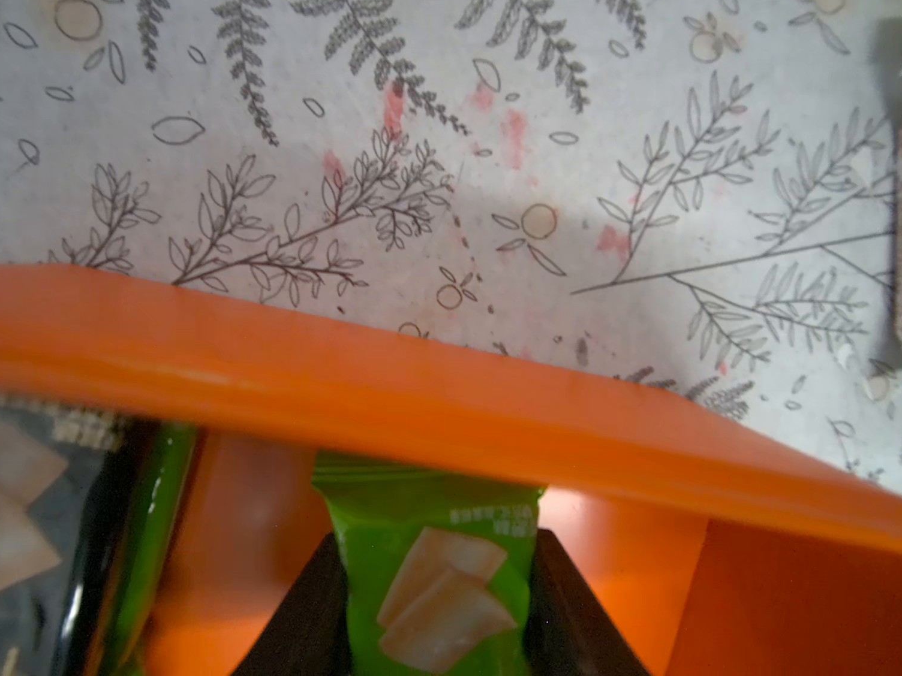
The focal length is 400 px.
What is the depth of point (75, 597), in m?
0.064
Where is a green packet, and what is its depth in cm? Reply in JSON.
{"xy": [427, 587], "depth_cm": 7.9}
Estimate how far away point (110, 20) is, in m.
0.083
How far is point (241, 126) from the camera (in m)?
0.087
